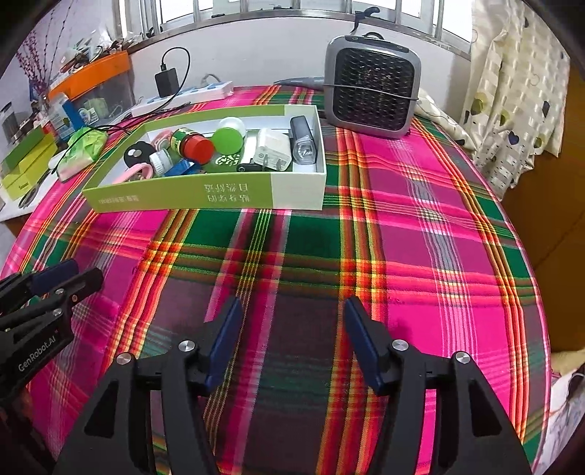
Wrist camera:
Operator: How much distance separates the camera from the spot at [245, 149]? Tell me briefly.
Robot: Roughly 20.8 centimetres.
Operator: Camera distance of the spot at [215, 404]? Tell me briefly.
Robot: Looks like 9.0 centimetres.
Operator: what's the real distance the spot at [482, 263] to the spot at [415, 167]
Tell me briefly.
Robot: Estimated: 13.0 centimetres.
Operator: Work out how far the spot at [397, 250] is from the spot at [245, 149]. Tell me briefly.
Robot: It comes to 16.8 centimetres.
Operator: Please report the distance between the lens and the spot at [397, 250]. Tell me briefly.
Robot: The depth is 14.7 centimetres.
Operator: Is the camera closer to the spot at [276, 339] than to the spot at [429, 158]?
Robot: yes
Operator: Give me the depth of the spot at [415, 167]. Tell me briefly.
Robot: Close to 21.6 centimetres.
Operator: Is the spot at [482, 263] more distant from the camera than 7.9 centimetres?
Robot: yes
